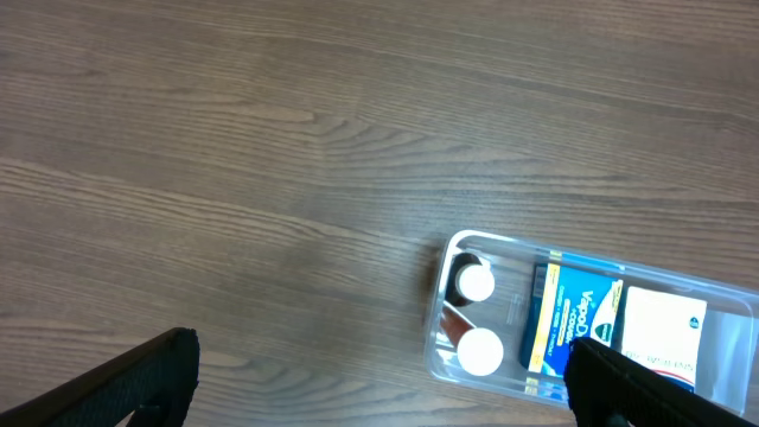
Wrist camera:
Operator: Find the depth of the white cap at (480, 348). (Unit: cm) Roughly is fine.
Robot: Approx. 29cm.
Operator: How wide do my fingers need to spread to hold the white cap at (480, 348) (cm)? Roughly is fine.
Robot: Approx. 3cm.
